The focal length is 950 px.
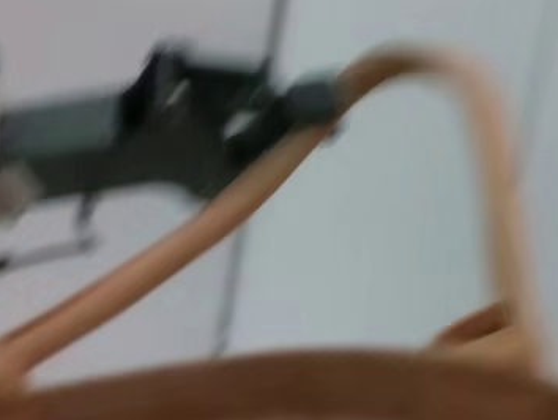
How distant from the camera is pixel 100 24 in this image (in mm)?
874

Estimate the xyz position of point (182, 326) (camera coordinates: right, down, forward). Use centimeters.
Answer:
(-9.6, 11.5, 95.3)

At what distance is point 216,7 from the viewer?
912mm

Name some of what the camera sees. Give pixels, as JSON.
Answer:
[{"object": "handle", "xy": [416, 62]}]

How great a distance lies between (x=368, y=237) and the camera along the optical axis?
0.804 metres

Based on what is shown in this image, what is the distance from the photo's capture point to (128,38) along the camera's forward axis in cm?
88.6

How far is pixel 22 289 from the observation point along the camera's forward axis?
2.986 feet

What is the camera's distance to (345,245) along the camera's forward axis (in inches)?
32.53

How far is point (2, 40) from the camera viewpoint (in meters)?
0.846

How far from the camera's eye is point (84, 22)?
2.851 ft

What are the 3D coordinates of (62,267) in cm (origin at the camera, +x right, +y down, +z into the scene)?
(-20.6, 5.5, 92.0)

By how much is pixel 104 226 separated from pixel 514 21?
44.6 cm
